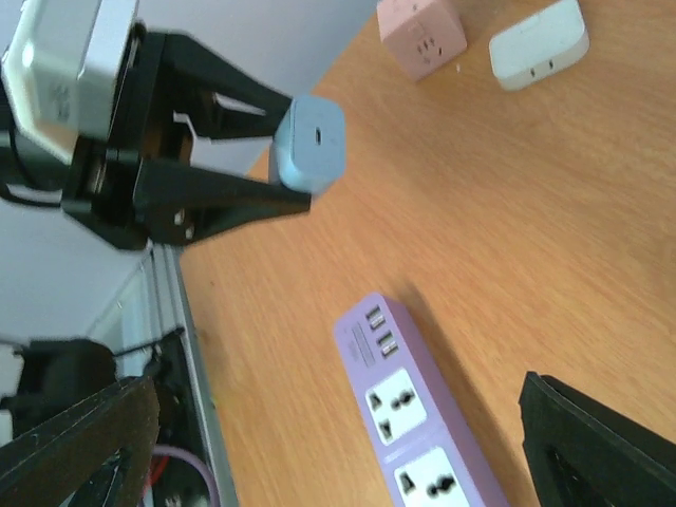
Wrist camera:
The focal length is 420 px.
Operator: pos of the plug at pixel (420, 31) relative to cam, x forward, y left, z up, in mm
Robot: 359, -75, 191
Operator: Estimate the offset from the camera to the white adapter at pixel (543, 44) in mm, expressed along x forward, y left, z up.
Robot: 300, -152, 150
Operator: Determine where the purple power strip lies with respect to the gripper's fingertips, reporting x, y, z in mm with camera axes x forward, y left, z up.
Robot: 127, -51, -78
